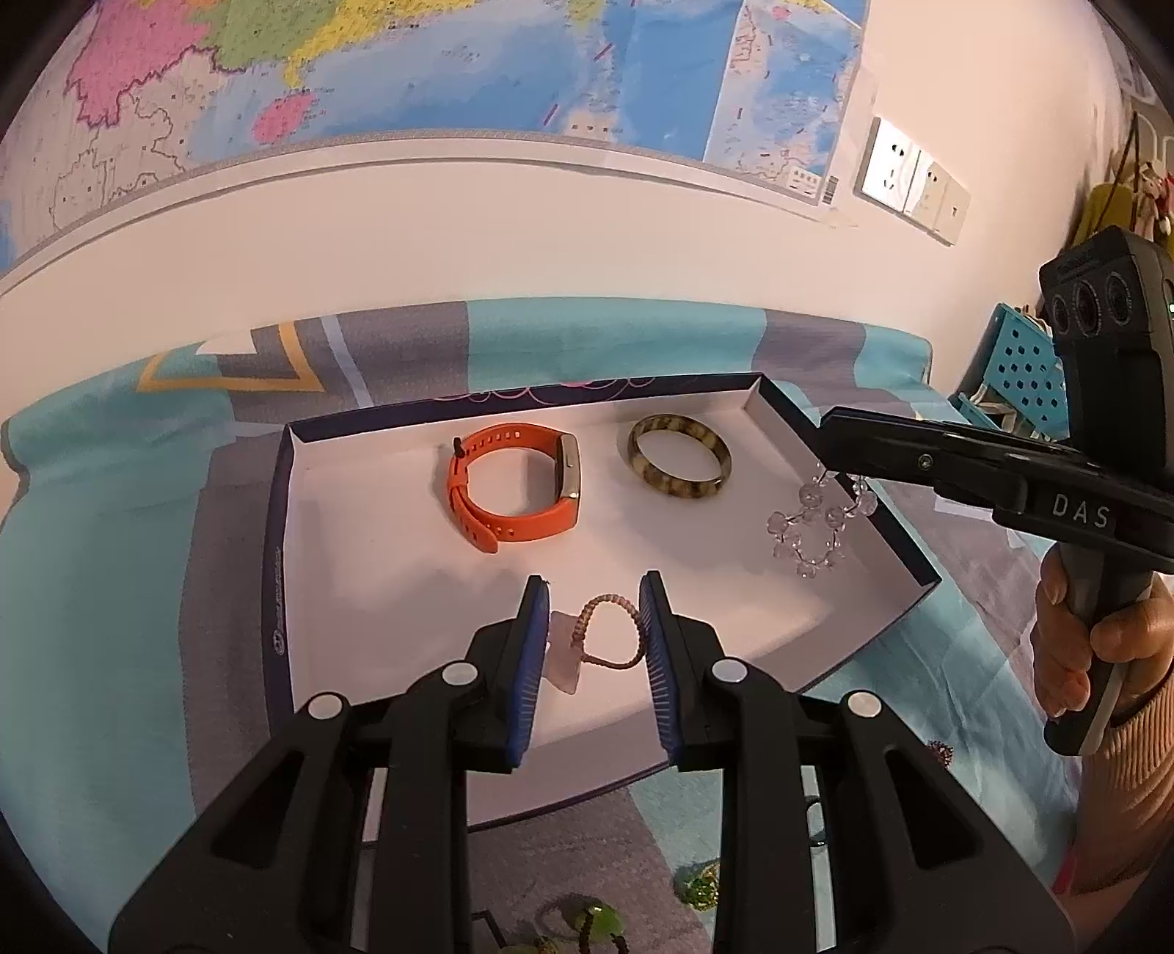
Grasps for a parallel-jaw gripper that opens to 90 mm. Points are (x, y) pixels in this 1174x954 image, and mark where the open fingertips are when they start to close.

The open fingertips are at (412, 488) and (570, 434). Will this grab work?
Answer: Yes

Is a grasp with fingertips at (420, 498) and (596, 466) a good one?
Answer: Yes

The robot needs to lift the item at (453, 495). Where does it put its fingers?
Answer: [[429, 478], [595, 492]]

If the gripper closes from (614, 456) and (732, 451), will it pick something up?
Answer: Yes

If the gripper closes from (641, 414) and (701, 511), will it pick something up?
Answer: No

